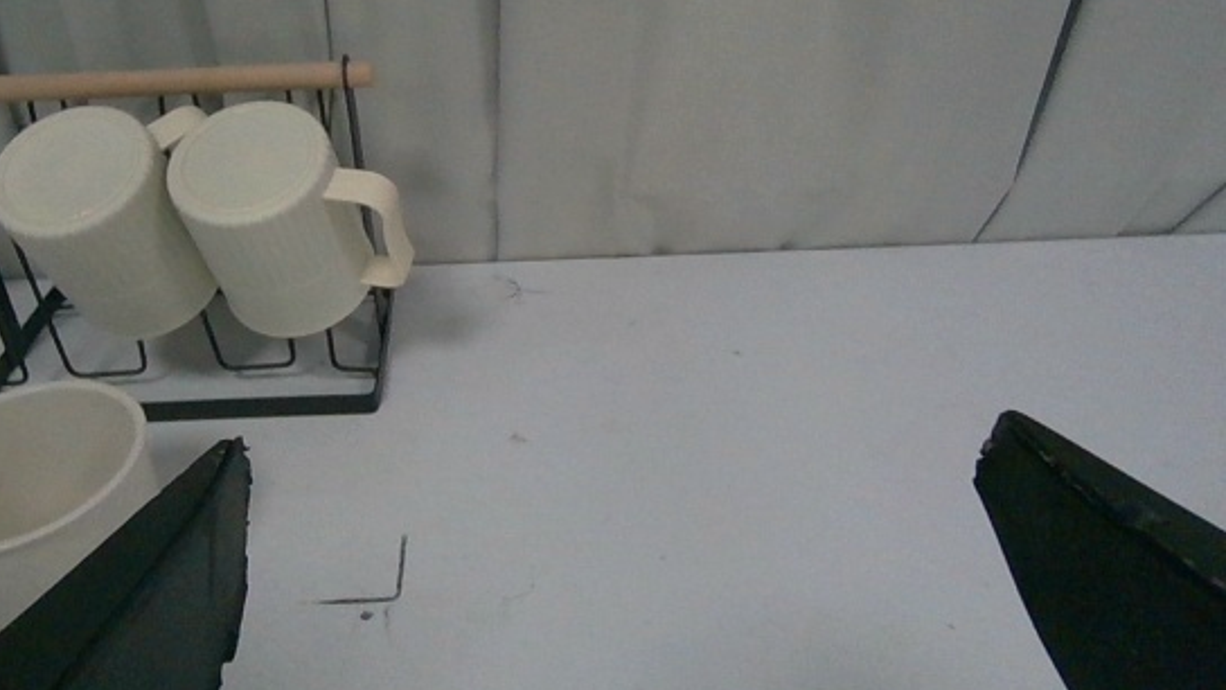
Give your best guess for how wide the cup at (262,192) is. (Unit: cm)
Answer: 8.2 cm
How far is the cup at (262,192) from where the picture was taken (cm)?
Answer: 39.2 cm
